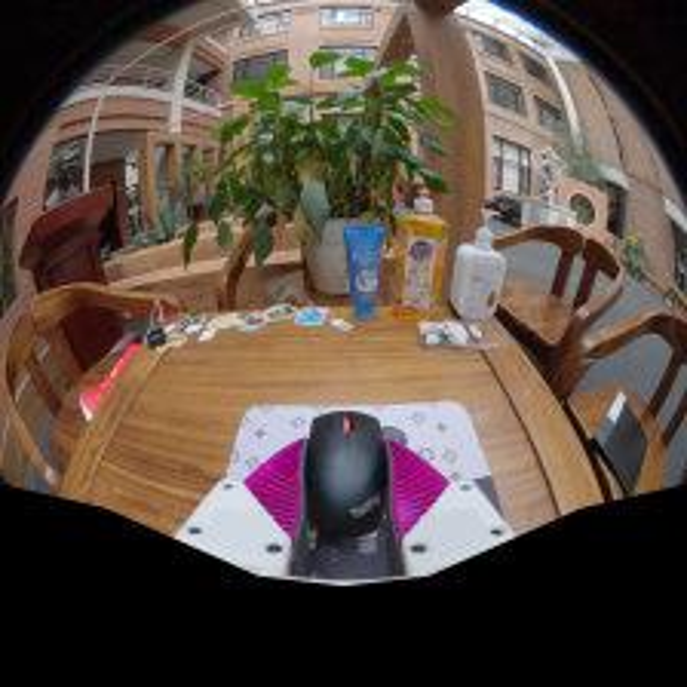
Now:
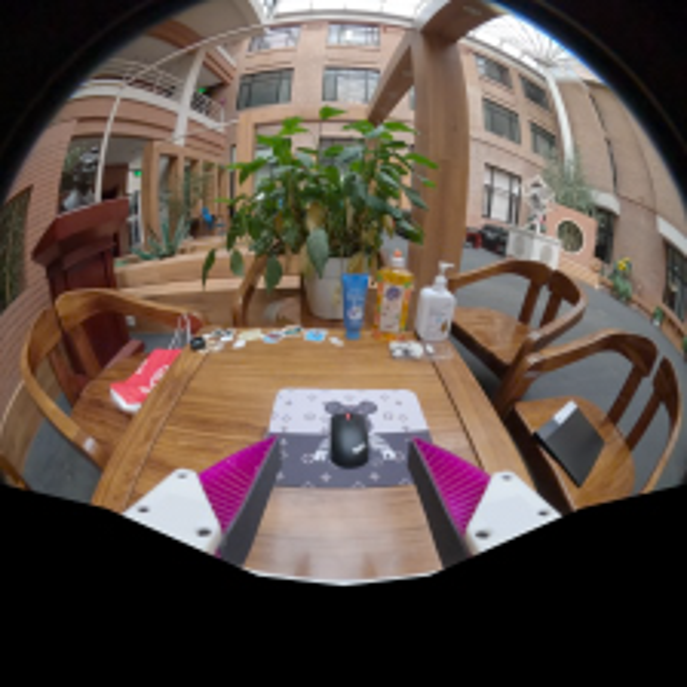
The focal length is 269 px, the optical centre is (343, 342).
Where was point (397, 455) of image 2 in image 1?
hidden
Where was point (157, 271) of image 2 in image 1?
[154, 258]
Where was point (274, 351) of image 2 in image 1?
[251, 342]
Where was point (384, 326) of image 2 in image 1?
[409, 300]
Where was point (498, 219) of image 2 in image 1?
[510, 191]
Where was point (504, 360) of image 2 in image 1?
[549, 341]
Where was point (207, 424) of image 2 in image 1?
[145, 465]
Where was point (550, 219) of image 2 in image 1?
[562, 191]
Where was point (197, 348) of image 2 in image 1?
[156, 343]
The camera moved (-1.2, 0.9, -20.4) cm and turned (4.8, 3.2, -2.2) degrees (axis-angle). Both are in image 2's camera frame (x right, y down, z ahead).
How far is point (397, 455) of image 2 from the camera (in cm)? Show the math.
In image 1: hidden, so can't triangulate
Depth by eye ≈ 36.4 cm
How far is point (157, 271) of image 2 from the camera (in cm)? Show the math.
In image 1: (154, 258)
Lens distortion: too large to triangulate
Depth by eye ≈ 197.1 cm
